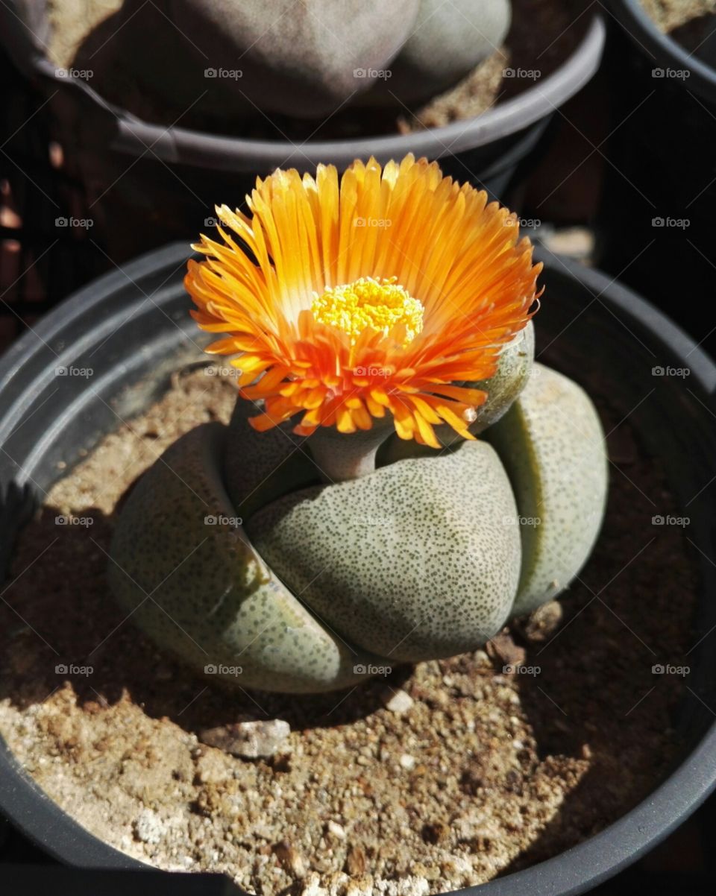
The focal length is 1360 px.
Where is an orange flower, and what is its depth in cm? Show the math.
Position in the image: (365, 295)
Opposite edges: (192, 297), (534, 292)
Apparent size = sqrt((534 - 192)^2 + (297 - 292)^2) = 342 px
Physical size: about 5.3 cm
Depth = focal length * physical size / apparent size = 1360 * 5.3 / 342 = 21.1 cm
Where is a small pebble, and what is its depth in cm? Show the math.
Position in the image: (248, 737)
Opposite edges: (200, 739), (288, 736)
Apparent size = sqrt((288 - 200)^2 + (739 - 736)^2) = 88 px
Physical size: about 1.6 cm
Depth = focal length * physical size / apparent size = 1360 * 1.6 / 88 = 24.7 cm
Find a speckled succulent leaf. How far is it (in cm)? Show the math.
Position in the image: (403, 552)
Opposite edges: (263, 557), (519, 549)
Apparent size = sqrt((519 - 263)^2 + (557 - 549)^2) = 256 px
Physical size: about 4.4 cm
Depth = focal length * physical size / apparent size = 1360 * 4.4 / 256 = 23.4 cm
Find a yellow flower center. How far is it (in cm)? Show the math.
Position in the image: (369, 307)
Opposite edges: (311, 304), (423, 311)
Apparent size = sqrt((423 - 311)^2 + (311 - 304)^2) = 112 px
Physical size: about 1.9 cm
Depth = focal length * physical size / apparent size = 1360 * 1.9 / 112 = 23.1 cm
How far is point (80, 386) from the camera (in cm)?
28.6
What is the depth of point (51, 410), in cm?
27.9
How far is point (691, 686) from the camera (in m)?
0.261
